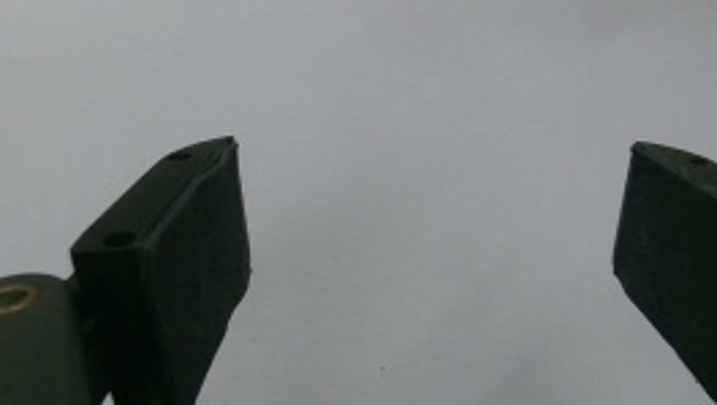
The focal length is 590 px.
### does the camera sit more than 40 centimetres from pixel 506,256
nope

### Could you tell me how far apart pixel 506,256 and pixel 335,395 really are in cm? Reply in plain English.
The actual distance between pixel 506,256 and pixel 335,395 is close to 7.4 centimetres.

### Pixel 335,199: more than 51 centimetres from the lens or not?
nope

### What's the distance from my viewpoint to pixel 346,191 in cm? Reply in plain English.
From where the picture was taken, pixel 346,191 is about 22.6 centimetres away.

